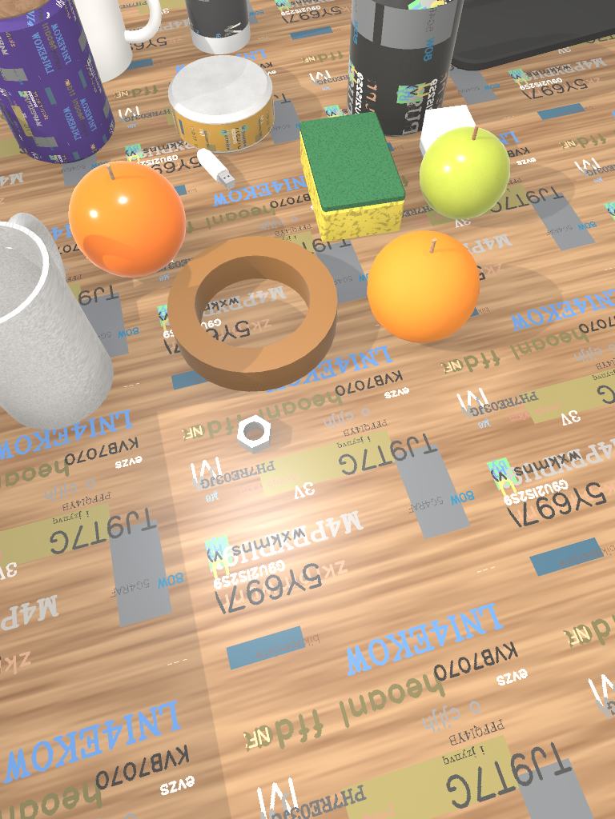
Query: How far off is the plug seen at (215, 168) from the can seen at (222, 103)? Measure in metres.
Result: 0.051 meters.
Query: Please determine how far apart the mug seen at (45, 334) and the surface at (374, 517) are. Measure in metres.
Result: 0.205 meters.
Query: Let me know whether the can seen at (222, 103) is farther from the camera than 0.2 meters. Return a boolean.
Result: True
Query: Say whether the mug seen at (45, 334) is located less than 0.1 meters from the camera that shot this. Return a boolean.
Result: False
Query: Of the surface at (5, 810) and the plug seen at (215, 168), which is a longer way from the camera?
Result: The plug seen at (215, 168).
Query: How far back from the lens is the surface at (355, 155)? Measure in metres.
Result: 0.429 meters.
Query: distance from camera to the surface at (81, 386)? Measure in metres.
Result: 0.351 meters.
